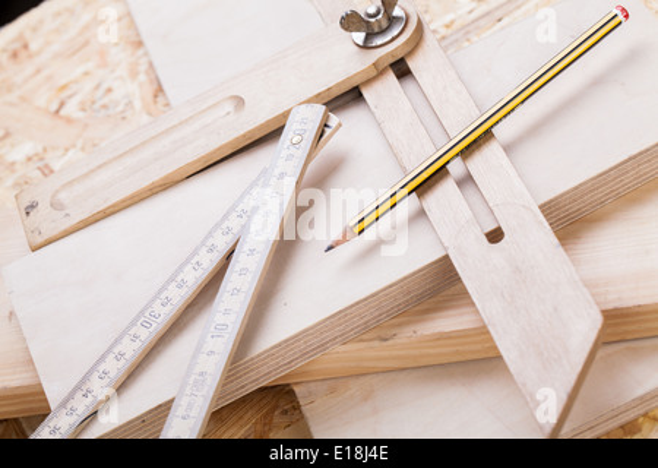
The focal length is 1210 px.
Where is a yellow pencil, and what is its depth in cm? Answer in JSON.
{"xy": [481, 126], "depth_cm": 53.6}
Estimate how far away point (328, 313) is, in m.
0.524
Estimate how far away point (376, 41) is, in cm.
57.9
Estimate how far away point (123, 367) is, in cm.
52.5
